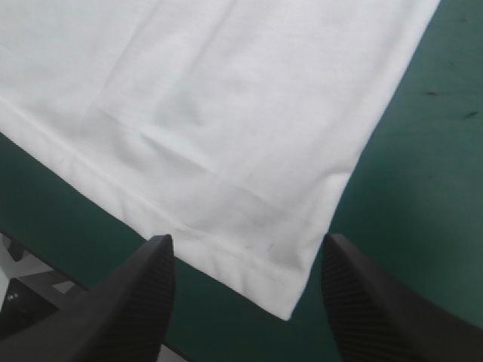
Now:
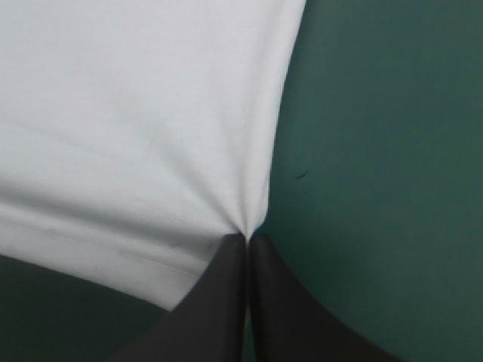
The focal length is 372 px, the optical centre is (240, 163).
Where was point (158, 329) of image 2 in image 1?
on the gripper
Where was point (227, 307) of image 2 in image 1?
on the gripper
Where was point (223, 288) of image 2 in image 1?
on the gripper
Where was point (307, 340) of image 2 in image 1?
on the gripper
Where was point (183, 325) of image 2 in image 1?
on the gripper
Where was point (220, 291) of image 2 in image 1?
on the gripper
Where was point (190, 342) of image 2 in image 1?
on the gripper
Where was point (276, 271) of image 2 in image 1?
on the gripper
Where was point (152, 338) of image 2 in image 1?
on the gripper
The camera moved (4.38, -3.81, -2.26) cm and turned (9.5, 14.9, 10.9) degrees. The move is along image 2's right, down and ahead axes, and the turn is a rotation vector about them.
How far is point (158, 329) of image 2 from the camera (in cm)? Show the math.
Same point in image 1: it moves with the camera, so can't triangulate
Estimated depth ~ 6.8 cm
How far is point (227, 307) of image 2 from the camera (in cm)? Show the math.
Same point in image 1: it moves with the camera, so can't triangulate
Estimated depth ~ 7.8 cm
